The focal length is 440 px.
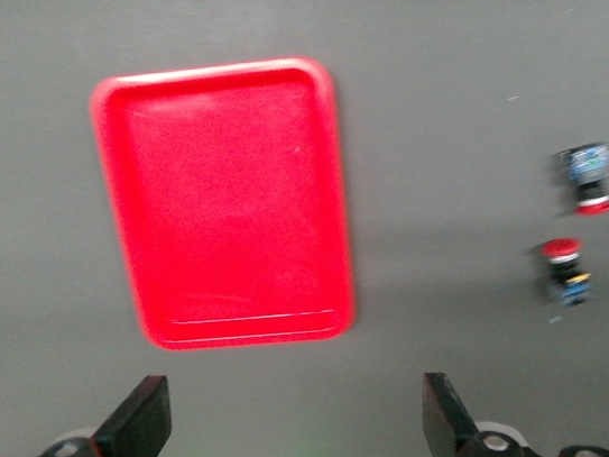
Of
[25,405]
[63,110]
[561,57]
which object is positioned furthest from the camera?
[25,405]

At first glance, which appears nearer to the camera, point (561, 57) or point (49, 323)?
point (561, 57)

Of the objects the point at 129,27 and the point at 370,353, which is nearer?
the point at 129,27

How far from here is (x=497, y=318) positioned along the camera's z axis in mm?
550

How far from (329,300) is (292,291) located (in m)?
0.049

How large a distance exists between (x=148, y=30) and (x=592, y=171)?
0.523m

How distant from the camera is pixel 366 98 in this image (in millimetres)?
497

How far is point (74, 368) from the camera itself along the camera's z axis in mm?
611

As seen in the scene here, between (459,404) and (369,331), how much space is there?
45.4cm

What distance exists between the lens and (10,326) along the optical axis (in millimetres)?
601

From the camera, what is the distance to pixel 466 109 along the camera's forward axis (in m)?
0.492

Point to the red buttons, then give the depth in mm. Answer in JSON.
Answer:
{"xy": [566, 271], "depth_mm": 509}

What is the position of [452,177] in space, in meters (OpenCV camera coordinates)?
(0.177, -0.060, 0.512)

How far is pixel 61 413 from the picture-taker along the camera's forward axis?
63.1cm

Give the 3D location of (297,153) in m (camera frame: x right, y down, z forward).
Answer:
(-0.007, -0.088, 0.517)

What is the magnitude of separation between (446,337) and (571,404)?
0.676ft

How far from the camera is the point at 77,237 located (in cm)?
56.4

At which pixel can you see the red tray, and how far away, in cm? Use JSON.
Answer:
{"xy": [228, 201], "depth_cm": 53.8}

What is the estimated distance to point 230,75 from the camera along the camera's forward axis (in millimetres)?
492
